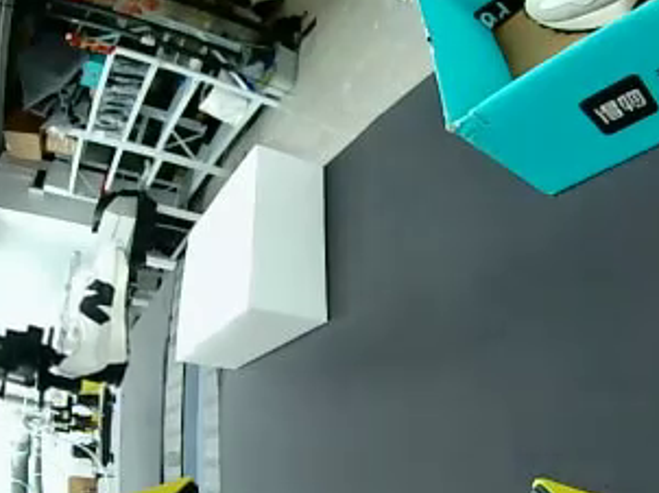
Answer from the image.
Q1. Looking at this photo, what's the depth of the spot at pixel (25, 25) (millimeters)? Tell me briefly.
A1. 2638 millimetres.

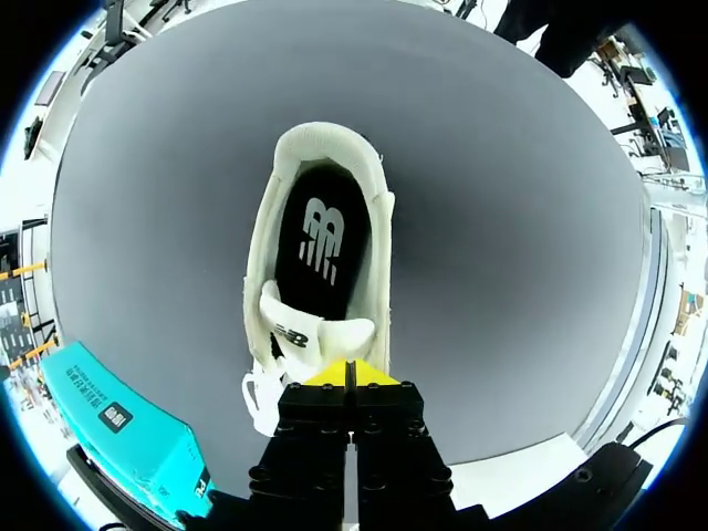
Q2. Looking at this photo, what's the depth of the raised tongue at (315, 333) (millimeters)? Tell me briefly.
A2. 108 millimetres.

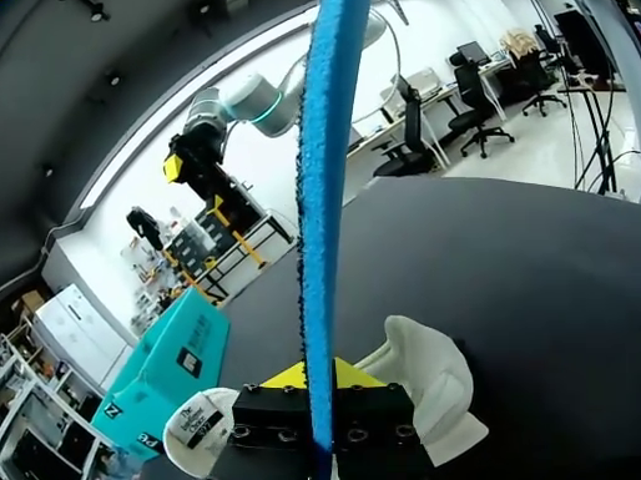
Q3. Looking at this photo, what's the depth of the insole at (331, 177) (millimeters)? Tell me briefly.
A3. 50 millimetres.

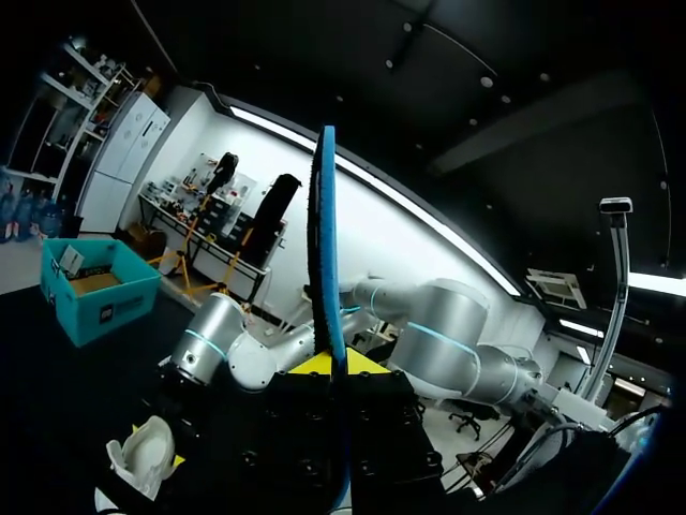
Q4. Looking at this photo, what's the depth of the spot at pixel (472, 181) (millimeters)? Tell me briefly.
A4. 2848 millimetres.

